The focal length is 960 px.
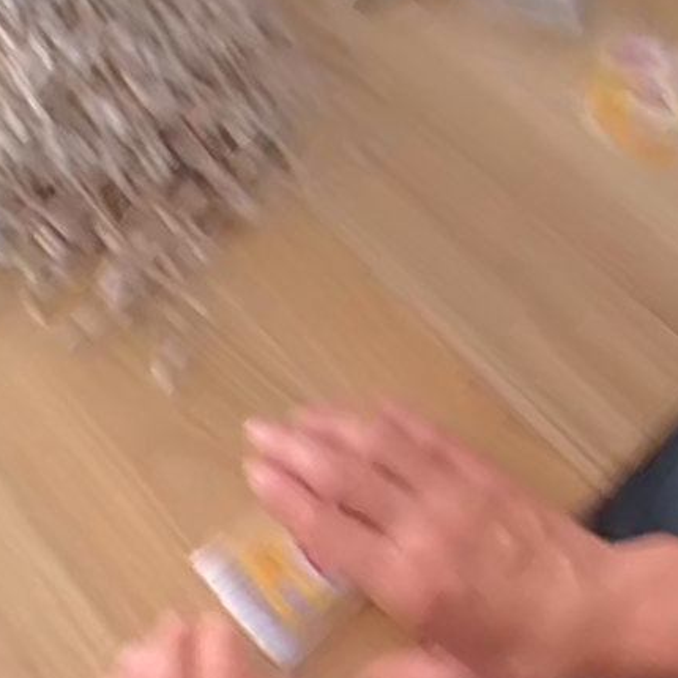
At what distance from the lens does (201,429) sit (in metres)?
0.478

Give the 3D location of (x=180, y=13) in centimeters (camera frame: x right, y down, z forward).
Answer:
(-8.3, -17.0, 49.6)

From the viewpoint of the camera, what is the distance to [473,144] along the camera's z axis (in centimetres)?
55.1

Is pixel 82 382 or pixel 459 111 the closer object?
pixel 82 382

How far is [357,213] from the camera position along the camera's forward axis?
0.530 metres

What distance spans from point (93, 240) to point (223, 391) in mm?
109

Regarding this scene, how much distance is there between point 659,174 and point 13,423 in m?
0.375

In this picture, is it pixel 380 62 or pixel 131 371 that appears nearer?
pixel 131 371

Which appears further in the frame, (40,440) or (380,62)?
(380,62)

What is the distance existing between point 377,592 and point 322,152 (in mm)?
259

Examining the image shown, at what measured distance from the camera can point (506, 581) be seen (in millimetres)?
374

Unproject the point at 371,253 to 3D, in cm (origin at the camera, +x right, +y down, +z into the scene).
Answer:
(1.7, -4.7, 52.1)

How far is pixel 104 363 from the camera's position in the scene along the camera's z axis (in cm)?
48.9

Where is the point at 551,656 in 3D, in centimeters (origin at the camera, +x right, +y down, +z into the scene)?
(7.8, 11.8, 36.4)

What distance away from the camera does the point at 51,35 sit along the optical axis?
0.467m

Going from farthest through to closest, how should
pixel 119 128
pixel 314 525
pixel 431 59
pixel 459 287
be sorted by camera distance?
pixel 431 59 > pixel 459 287 > pixel 119 128 > pixel 314 525

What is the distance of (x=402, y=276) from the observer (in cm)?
51.6

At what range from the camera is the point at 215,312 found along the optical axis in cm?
50.3

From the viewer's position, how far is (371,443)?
0.424 metres

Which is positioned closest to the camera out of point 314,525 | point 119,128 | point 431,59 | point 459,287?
point 314,525

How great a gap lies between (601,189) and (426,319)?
129 mm

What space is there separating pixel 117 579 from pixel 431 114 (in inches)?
12.23

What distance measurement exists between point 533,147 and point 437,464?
0.728ft
